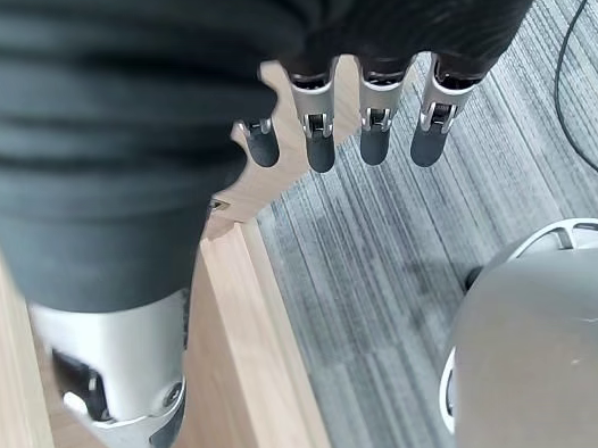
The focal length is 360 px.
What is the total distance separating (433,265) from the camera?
24.06 inches

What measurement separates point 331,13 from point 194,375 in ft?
2.531

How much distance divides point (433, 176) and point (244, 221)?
1.231 ft

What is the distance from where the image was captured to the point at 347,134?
68.6 cm

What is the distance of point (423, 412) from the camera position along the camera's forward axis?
59.4 centimetres

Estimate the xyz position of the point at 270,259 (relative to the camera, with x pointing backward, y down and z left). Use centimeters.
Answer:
(-74.3, 7.5, 5.9)

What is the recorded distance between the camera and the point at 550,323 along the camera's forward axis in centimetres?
15.4

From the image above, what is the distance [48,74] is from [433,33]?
0.073 metres

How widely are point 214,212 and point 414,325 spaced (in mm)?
409

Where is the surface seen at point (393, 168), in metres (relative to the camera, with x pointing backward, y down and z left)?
(-0.654, -0.099, -0.172)

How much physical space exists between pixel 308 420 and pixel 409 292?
0.294m

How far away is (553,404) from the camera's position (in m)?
0.133

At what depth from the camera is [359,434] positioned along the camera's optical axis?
0.634 meters

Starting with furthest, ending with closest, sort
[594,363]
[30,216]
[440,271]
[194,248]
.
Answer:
[440,271] > [594,363] > [194,248] > [30,216]

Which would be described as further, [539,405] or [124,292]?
[539,405]

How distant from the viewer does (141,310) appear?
6.7cm

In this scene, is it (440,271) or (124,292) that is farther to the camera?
(440,271)

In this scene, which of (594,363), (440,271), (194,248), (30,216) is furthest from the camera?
(440,271)

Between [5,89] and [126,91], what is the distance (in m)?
0.013

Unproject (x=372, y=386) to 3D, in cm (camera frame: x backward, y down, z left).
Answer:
(-63.4, 29.3, -13.3)

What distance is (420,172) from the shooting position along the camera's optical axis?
2.081 ft

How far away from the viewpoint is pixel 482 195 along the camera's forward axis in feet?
1.937

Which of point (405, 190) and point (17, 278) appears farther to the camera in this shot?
point (405, 190)
